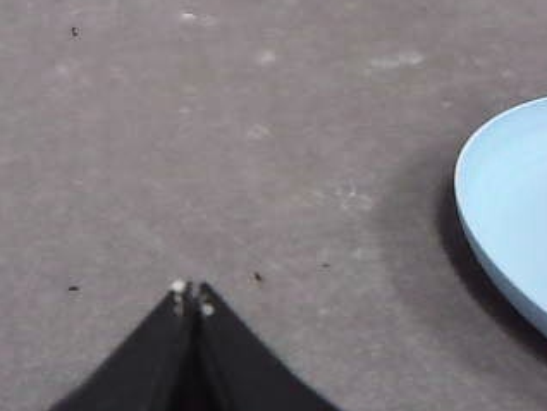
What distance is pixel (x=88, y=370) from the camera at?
27.1 cm
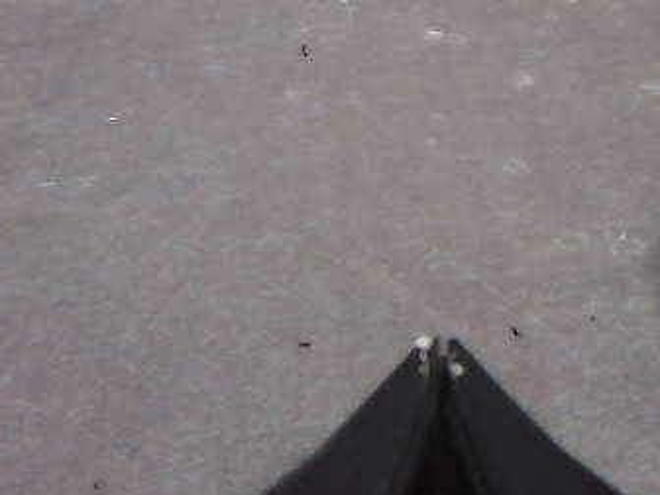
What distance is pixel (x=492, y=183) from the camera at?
38.4 cm
